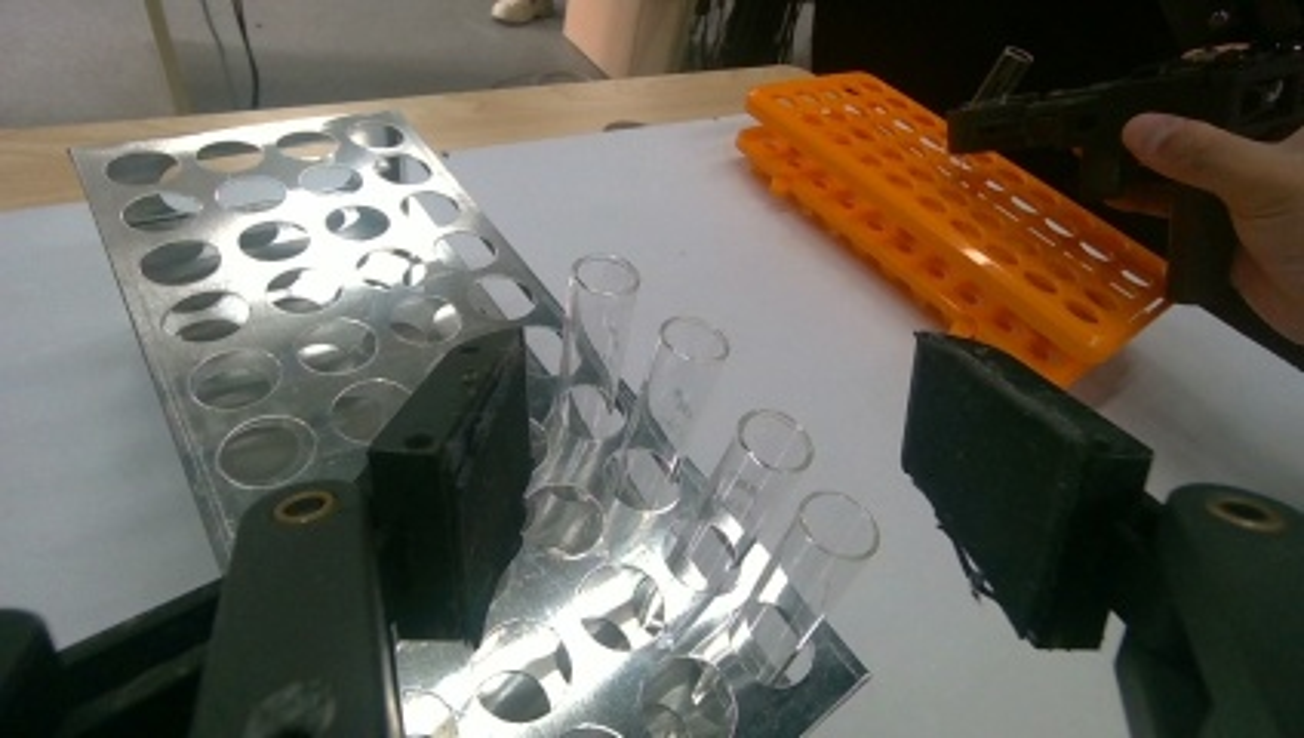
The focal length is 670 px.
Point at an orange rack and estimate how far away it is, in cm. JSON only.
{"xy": [1028, 275], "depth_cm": 32.7}
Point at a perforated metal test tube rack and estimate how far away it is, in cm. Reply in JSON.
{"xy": [315, 262], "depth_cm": 18.7}
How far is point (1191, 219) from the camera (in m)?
0.30
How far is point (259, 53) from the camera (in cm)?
175.8
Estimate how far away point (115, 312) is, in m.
0.25
